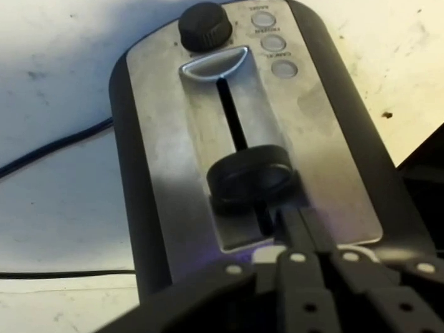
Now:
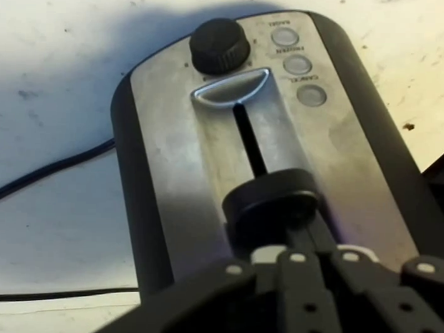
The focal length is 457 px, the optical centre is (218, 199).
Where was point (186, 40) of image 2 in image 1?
[175, 23]
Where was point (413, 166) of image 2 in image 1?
[370, 130]
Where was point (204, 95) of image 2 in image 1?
[191, 70]
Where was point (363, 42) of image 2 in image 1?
[340, 33]
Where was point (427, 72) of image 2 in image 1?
[401, 62]
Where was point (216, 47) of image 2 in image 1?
[201, 27]
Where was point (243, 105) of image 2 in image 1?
[225, 79]
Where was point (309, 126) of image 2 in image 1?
[280, 94]
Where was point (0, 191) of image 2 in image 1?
[8, 167]
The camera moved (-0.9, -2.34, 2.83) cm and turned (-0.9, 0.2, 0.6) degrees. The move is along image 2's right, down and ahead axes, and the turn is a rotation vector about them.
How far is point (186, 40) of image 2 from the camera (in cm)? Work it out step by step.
In image 1: (175, 23)
Lens distortion: small
With the camera's turn undone = (175, 23) rotated by (0.9, -0.2, -0.6) degrees = (171, 15)
Disparity in y = 15 - 40 = -25 px
Pixels from centre = 15 - 199 = -184 px
Depth = (focal length * move down - pixels from centre * move ahead) / disparity = (457 * (-2.34) - (-184) * 2.83) / (-25) = (-1069.38 - (-520.72)) / (-25) = -548.66 / (-25) = 21.9 cm
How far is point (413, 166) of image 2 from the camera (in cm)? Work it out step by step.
In image 1: (370, 130)
Lens distortion: small
With the camera's turn undone = (370, 130) rotated by (0.9, -0.2, -0.6) degrees = (368, 121)
Disparity in x = 368 - 413 = -45 px
Pixels from centre = 368 - 218 = 150 px
Depth = (focal length * move right - pixels from centre * move ahead) / disparity = (457 * (-0.9) - 150 * 2.83) / (-45) = (-411.3 - 424.5) / (-45) = -835.8 / (-45) = 18.6 cm
